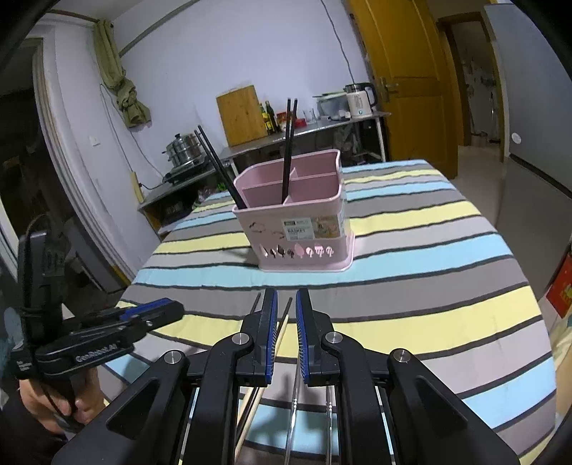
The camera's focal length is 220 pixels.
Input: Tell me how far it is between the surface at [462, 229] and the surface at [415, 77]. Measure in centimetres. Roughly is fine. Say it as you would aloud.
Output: One hundred sixty-four centimetres
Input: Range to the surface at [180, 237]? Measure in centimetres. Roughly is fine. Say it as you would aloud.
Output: Fifty-three centimetres
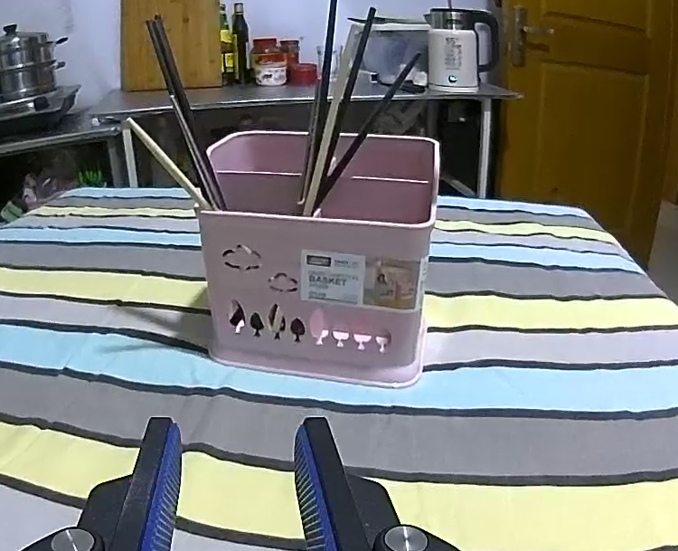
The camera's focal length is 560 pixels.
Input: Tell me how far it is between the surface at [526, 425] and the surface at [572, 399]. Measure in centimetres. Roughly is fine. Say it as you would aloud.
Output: Four centimetres
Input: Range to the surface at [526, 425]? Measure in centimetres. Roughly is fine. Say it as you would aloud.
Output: Thirty-one centimetres
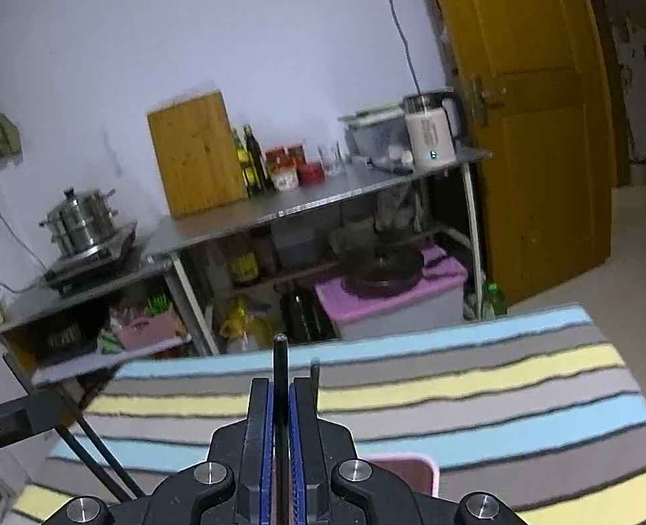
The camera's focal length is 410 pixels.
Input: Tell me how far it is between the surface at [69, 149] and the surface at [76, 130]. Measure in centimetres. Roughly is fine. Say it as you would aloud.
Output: Eight centimetres
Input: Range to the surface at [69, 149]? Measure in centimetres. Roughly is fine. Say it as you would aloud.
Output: One hundred thirty-nine centimetres
